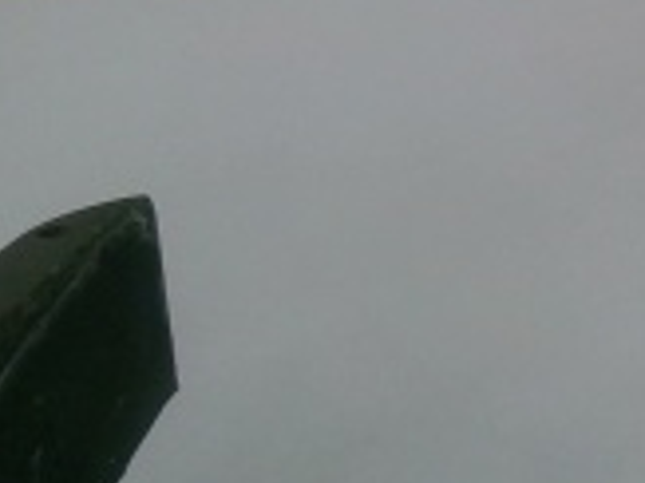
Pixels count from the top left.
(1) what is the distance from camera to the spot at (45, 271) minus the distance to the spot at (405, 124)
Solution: Roughly -0.223 meters.
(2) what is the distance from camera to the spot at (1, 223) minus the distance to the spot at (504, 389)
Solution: Roughly 0.070 meters.
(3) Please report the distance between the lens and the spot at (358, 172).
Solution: The spot at (358, 172) sits about 0.282 meters away.
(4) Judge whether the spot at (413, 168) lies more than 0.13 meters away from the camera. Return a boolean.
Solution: True
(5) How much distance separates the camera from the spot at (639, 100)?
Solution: The depth is 0.305 meters.
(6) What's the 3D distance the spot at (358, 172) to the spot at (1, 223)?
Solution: roughly 0.106 meters
